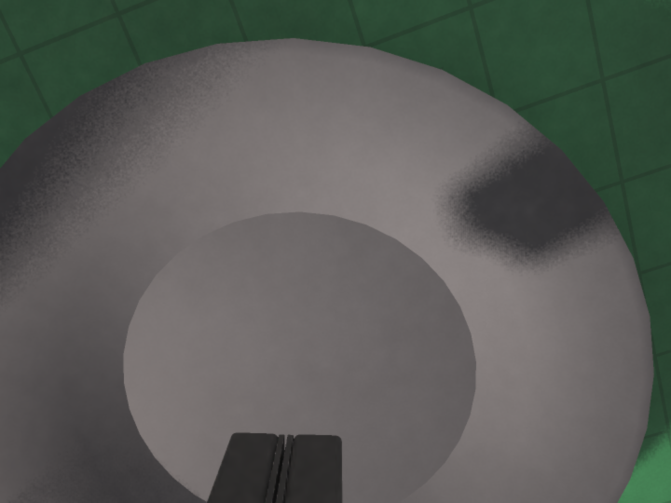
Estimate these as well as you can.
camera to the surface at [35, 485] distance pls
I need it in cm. about 13.7 centimeters
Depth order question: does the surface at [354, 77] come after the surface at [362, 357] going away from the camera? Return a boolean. false
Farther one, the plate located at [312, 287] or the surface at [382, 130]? the plate located at [312, 287]
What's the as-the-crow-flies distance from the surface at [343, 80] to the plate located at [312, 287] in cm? about 5.9 centimeters
